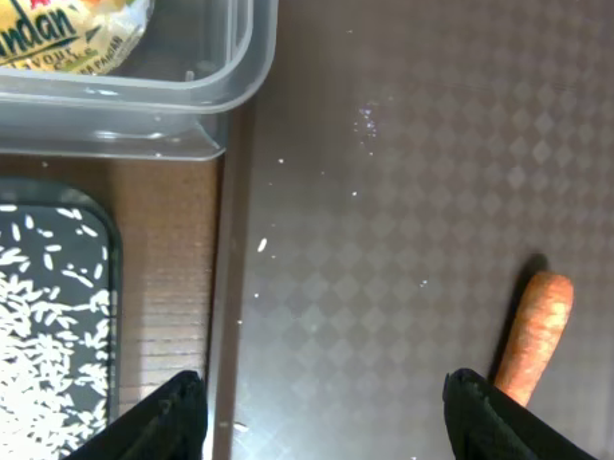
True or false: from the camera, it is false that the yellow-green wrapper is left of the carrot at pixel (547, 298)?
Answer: false
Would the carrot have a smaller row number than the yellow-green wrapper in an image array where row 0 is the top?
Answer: no
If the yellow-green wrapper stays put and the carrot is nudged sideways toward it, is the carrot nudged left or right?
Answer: left
